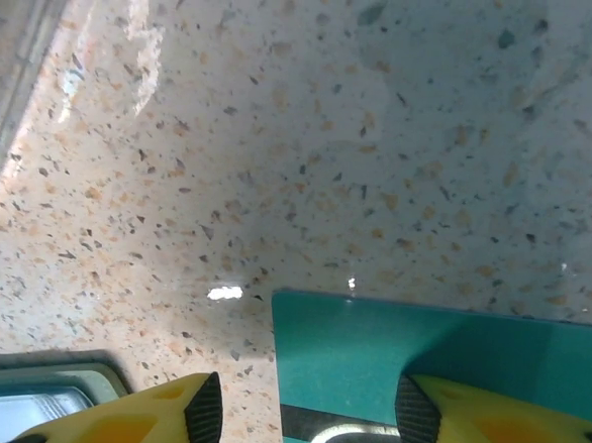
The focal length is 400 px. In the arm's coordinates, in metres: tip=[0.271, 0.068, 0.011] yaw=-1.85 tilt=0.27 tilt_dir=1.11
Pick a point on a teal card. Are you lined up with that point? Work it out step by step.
Teal card: pixel (385, 342)
Spot straight below the gripper: (317, 377)
Offset right in the image ≈ 0.016 m
Offset up in the image ≈ 0.013 m
Image right, in the arm's axes = (cos(yaw), sin(yaw)) = (cos(-1.85), sin(-1.85)) = (-0.276, -0.961)
Image up, in the arm's axes = (-sin(yaw), cos(yaw)) = (0.961, -0.276)
Move = offset right × image right + offset up × image up = 0.016 × (-0.276, -0.961) + 0.013 × (0.961, -0.276) = (0.008, -0.019) m
New position = tip + move = (0.271, 0.068) + (0.008, -0.019) = (0.279, 0.049) m
Length of the move = √(0.008² + (-0.019)²) = 0.021 m
Lined up (within 0.02 m)? 0.021 ≥ 0.02, so no
